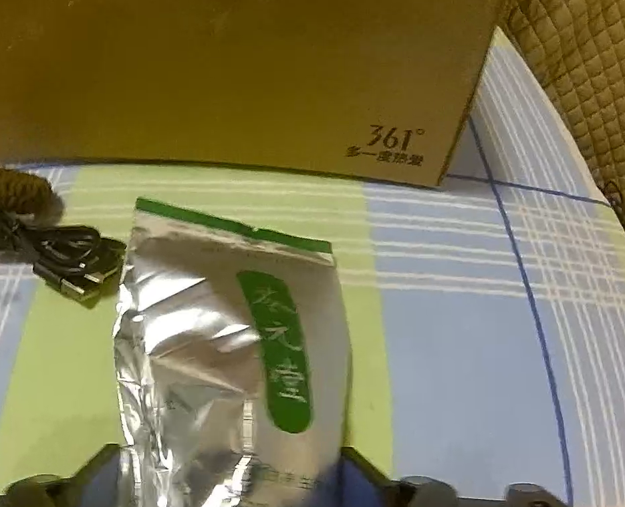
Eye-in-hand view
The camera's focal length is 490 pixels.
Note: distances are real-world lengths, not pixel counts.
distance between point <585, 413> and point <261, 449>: 14.9 cm
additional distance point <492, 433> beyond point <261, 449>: 6.0 cm
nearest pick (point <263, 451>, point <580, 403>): point <263, 451>
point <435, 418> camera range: 17.6 cm
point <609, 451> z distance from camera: 17.3 cm
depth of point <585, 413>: 18.3 cm
